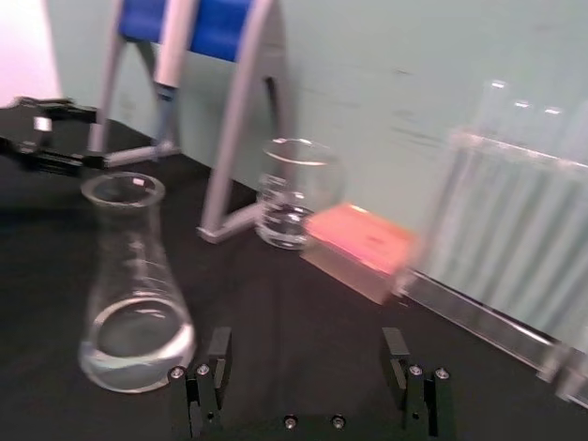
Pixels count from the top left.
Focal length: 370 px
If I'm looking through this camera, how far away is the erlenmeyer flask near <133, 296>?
25.9 cm
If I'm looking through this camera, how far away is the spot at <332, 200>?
51.3 cm
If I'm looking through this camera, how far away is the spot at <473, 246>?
40.7 cm
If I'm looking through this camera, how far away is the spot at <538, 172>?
34.5 cm
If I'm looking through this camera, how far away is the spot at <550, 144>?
33.1 cm
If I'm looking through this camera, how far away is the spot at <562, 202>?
34.1 cm
